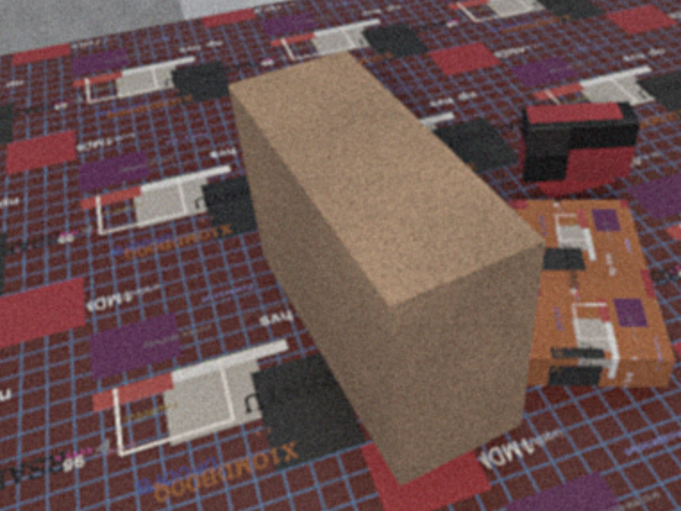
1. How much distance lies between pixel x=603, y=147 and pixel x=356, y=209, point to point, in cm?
24
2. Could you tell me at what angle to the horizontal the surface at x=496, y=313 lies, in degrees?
90
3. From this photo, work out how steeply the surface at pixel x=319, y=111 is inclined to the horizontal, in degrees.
0
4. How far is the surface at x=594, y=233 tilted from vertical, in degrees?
90
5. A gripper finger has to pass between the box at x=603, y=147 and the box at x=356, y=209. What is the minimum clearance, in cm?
11
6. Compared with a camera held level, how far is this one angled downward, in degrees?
43
